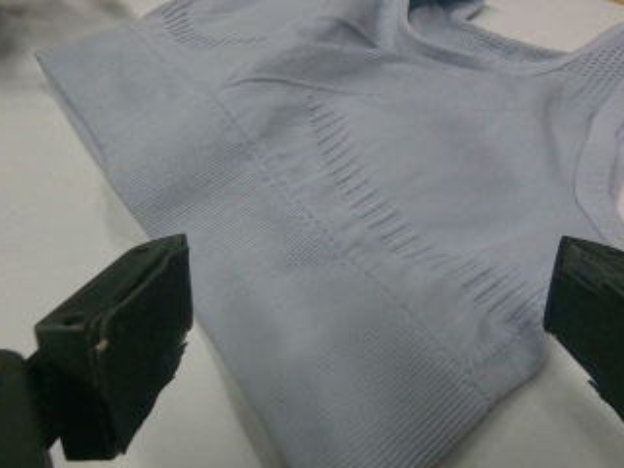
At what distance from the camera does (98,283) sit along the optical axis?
0.073 m

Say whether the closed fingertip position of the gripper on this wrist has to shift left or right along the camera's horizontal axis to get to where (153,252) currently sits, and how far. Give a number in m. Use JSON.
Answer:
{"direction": "left", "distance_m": 0.044}

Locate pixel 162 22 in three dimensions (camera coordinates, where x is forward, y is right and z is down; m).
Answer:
(0.276, -0.096, -0.137)

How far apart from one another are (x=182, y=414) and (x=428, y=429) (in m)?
0.074

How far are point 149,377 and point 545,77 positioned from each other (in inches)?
10.45

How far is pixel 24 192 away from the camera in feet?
0.669

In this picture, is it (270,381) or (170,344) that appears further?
(270,381)

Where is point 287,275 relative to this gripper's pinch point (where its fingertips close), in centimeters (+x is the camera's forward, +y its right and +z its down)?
(4.5, -2.1, 0.9)

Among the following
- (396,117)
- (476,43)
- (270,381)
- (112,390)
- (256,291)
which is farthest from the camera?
(476,43)

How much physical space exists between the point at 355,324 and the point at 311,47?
147mm

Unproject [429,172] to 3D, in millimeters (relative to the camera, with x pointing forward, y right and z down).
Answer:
(184, 52, -27)

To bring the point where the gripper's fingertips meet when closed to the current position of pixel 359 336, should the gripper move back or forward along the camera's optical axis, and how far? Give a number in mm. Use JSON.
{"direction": "forward", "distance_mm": 29}

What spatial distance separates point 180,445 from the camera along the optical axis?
0.125m

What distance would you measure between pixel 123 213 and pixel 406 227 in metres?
0.124

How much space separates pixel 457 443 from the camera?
12.1cm

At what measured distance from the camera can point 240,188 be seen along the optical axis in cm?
18.1

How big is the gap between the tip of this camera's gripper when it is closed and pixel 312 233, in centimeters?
5.3

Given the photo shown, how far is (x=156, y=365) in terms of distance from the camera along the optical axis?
0.256ft

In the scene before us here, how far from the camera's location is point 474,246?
0.162 m

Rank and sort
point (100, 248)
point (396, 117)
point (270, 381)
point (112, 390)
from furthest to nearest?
point (396, 117), point (100, 248), point (270, 381), point (112, 390)

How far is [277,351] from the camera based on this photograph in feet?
0.459

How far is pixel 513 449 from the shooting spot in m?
0.121

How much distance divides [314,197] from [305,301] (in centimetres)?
4.5

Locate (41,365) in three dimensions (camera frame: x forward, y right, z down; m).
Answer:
(0.063, -0.039, 0.019)

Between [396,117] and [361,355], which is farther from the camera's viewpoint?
[396,117]

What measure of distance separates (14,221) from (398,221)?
16.8cm

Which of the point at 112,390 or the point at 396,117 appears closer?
the point at 112,390
